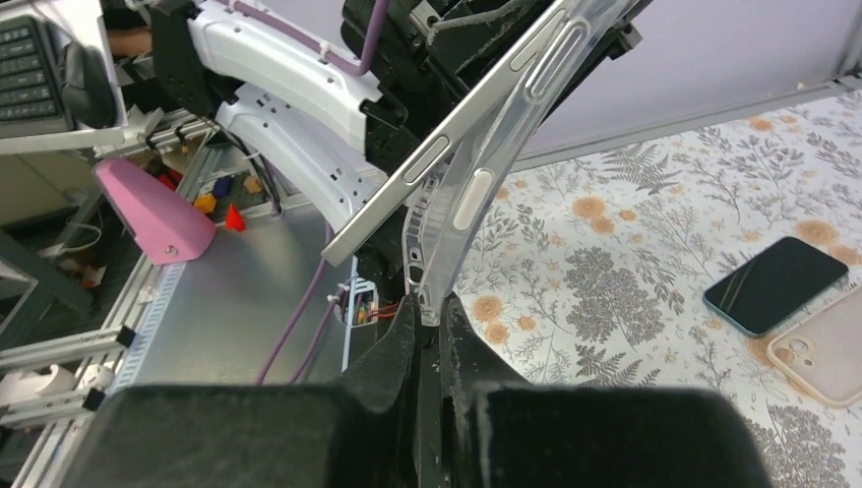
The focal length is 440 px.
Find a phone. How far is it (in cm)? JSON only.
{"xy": [758, 295], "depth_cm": 47.9}
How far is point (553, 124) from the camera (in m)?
0.797
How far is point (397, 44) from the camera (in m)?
0.273
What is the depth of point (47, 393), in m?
0.666
